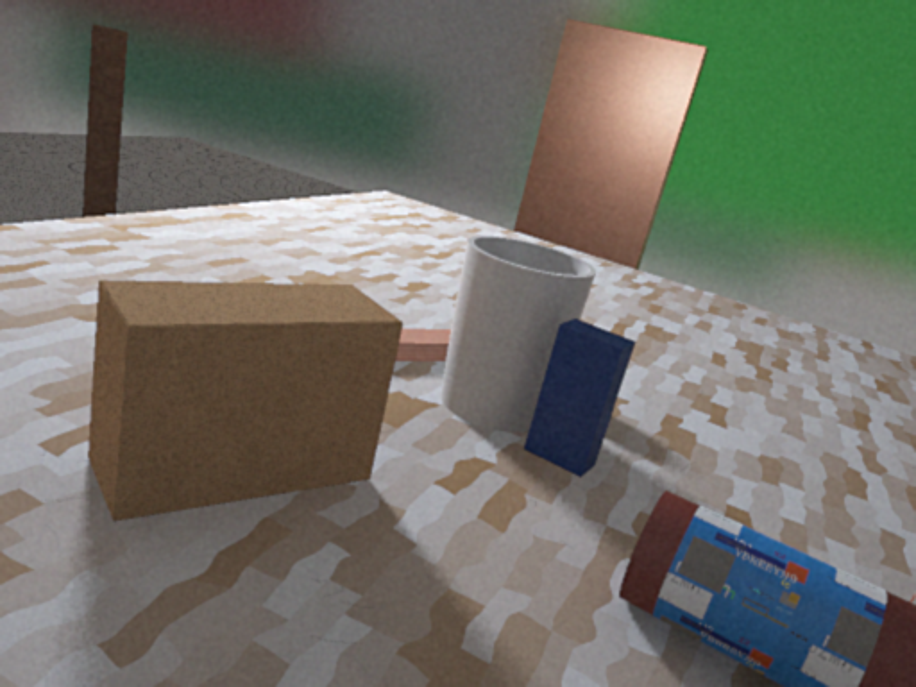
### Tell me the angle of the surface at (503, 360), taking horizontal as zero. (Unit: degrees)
roughly 86 degrees

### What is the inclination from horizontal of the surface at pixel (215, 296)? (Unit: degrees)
roughly 0 degrees

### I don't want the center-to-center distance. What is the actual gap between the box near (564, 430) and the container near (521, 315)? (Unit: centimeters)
roughly 0.6 cm

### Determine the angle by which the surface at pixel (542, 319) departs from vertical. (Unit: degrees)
roughly 3 degrees

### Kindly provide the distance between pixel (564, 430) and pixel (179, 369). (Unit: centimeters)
roughly 21.2 cm

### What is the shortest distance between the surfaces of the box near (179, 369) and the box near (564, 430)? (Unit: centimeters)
roughly 10.4 cm

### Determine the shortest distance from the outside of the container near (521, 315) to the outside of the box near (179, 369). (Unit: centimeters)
roughly 8.2 cm

